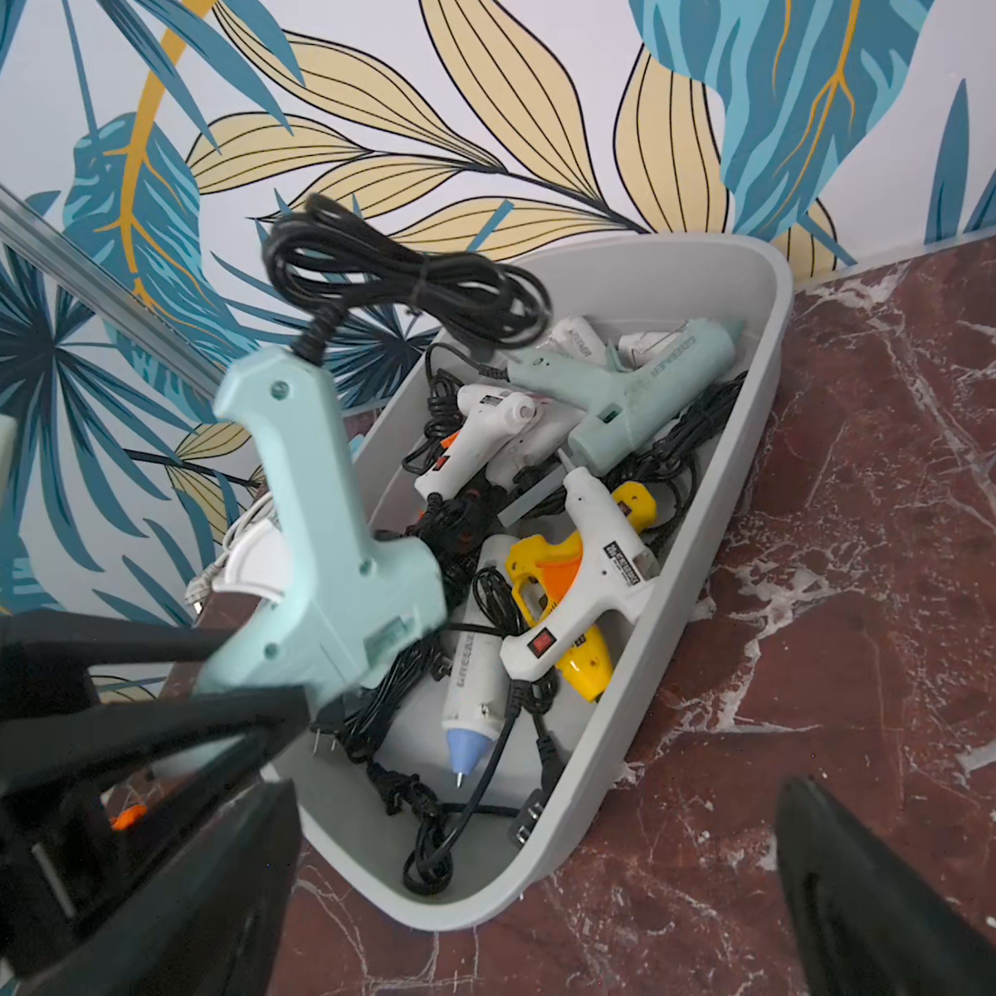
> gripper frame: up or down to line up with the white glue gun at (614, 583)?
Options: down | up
down
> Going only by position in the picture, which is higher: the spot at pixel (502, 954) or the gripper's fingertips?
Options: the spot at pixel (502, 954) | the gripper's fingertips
the gripper's fingertips
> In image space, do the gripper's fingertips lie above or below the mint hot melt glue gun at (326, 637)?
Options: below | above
below
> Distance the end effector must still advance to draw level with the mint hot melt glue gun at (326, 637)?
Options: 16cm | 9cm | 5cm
9cm
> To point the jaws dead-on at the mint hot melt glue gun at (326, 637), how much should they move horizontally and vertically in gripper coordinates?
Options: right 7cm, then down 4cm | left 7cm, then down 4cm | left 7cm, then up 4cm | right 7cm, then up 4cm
left 7cm, then down 4cm
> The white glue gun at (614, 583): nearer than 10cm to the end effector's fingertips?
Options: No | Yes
No
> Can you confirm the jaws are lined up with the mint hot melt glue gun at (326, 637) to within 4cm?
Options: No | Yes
No
